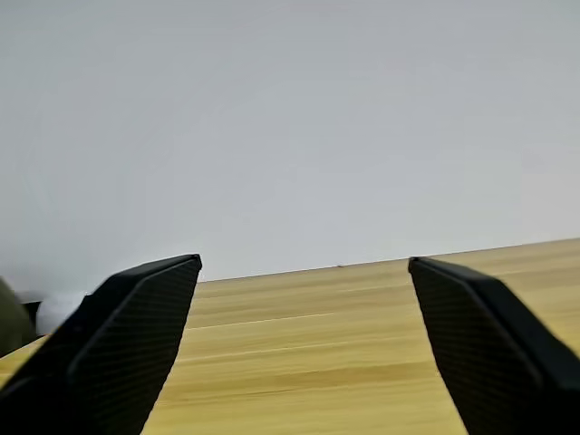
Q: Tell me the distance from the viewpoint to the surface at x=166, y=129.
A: About 811 mm.
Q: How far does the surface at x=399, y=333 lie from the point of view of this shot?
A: Approximately 454 mm.
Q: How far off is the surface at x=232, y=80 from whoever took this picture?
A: Roughly 785 mm.
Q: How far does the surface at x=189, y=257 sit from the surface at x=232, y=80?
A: It comes to 837 mm.
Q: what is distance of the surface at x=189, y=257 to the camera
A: Looks like 93 mm.
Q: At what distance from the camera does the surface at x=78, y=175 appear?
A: That's 834 mm.
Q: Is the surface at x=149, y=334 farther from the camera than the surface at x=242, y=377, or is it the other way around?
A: The more distant is the surface at x=242, y=377.
